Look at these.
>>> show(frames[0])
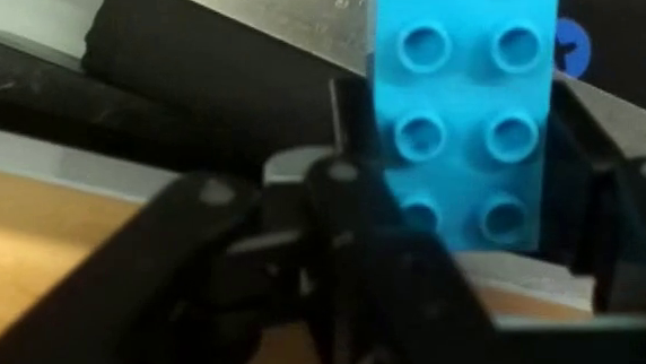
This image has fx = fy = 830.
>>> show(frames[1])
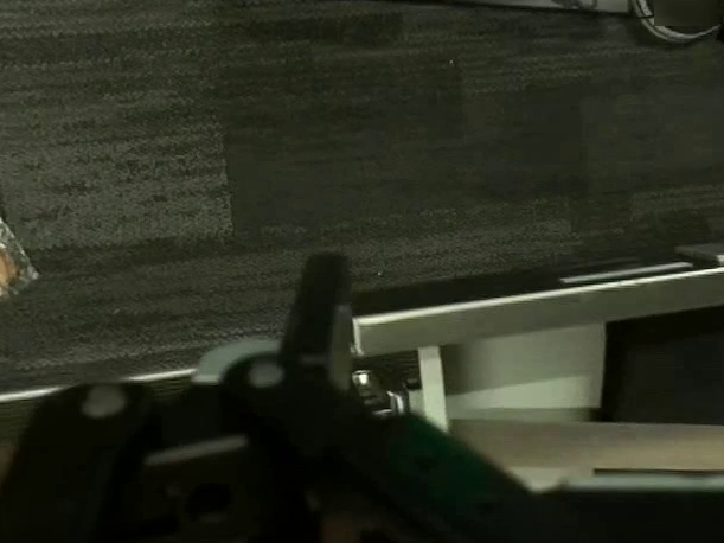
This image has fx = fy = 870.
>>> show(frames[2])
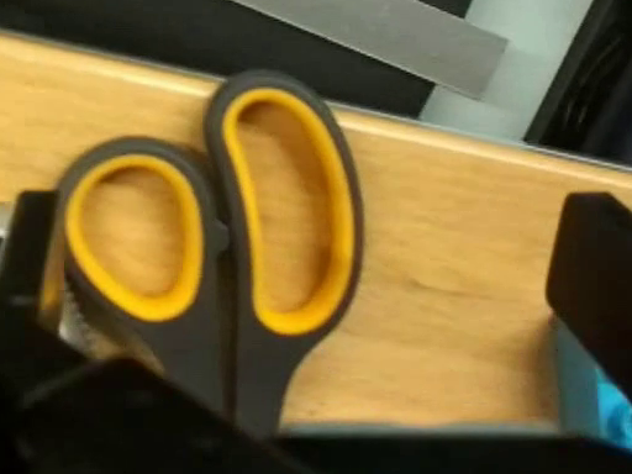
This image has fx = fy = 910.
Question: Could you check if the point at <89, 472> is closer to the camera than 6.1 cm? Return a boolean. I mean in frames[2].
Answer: False

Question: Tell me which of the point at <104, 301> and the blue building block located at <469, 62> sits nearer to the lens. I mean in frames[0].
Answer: The point at <104, 301>

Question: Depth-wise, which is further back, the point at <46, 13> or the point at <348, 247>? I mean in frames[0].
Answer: The point at <46, 13>

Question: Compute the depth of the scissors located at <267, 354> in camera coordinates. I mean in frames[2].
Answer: Approximately 23.0 cm

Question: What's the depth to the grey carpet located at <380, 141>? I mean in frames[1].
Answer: Approximately 136.4 cm

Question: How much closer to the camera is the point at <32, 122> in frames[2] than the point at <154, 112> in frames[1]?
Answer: 111.7 cm

